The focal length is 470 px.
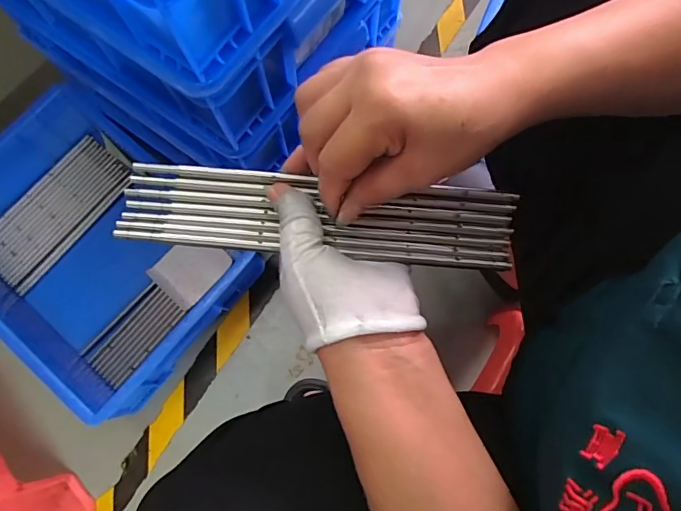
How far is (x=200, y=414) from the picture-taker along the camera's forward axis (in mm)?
680

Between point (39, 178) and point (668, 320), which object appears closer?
point (668, 320)

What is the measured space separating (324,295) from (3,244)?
696 millimetres

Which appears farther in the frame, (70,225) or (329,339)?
(70,225)

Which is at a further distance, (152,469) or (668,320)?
(152,469)

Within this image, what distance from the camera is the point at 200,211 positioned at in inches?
11.85

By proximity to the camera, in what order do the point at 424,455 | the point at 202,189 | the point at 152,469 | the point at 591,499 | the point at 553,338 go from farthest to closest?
the point at 152,469 → the point at 553,338 → the point at 202,189 → the point at 424,455 → the point at 591,499

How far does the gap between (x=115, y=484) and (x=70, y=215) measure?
41.0 cm

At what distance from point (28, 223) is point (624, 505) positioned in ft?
2.74

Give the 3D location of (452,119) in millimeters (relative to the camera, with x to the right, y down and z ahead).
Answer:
(57, -68, 236)

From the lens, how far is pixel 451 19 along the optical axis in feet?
2.65

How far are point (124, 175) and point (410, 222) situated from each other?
609mm

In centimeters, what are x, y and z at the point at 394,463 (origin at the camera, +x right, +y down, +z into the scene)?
(2.8, 10.8, 24.3)

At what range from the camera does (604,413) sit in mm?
204

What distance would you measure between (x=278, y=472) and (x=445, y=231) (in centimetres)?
20.0

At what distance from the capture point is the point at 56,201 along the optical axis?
74.6cm

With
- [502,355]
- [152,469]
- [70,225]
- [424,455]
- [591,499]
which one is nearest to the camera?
[591,499]

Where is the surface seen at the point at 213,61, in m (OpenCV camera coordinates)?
(-0.090, -0.138, 0.333)

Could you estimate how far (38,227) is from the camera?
734 millimetres

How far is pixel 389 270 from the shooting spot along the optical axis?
28.9 cm

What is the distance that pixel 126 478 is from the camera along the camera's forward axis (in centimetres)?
65.9

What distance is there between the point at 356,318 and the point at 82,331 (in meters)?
0.60

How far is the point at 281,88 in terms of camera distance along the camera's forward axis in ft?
1.46
